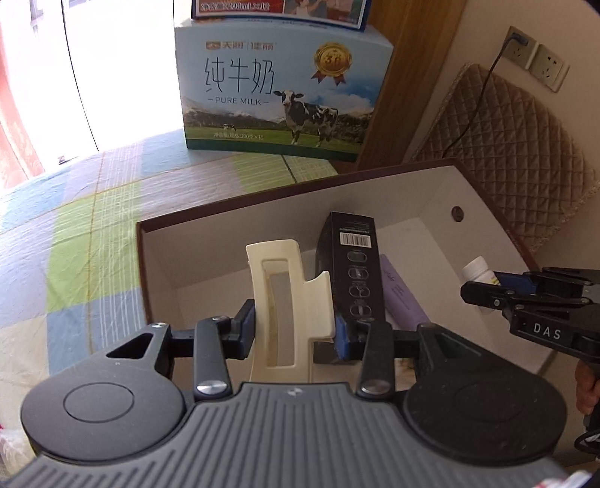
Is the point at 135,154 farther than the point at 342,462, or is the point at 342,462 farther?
the point at 135,154

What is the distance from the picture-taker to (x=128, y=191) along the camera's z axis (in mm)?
350

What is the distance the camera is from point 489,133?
49.9cm

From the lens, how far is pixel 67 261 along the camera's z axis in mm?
273

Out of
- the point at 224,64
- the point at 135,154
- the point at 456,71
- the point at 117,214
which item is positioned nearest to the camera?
the point at 224,64

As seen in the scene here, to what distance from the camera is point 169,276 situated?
252mm

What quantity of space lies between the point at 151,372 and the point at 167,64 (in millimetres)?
1549

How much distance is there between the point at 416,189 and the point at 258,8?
28.8cm

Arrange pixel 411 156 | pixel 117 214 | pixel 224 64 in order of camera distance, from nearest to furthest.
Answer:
pixel 224 64 < pixel 117 214 < pixel 411 156

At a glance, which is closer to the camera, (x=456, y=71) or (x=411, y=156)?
(x=456, y=71)

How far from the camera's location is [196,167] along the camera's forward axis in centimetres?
39.0

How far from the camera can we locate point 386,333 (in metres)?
0.087

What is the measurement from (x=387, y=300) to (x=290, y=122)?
0.879 feet

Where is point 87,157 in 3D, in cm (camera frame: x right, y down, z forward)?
(-36.7, -14.4, 38.0)

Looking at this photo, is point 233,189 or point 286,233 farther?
point 233,189

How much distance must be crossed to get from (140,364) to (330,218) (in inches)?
8.46

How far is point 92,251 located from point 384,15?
0.628 metres

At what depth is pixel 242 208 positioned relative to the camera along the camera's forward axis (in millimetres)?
218

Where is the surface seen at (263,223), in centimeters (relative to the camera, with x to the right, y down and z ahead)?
(-2.8, -1.4, 24.6)

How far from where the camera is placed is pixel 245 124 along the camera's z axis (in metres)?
0.375

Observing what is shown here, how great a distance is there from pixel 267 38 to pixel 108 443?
352 millimetres

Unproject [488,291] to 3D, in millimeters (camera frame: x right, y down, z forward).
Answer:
(167, 45, 196)

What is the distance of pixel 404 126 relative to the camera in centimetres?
69.7
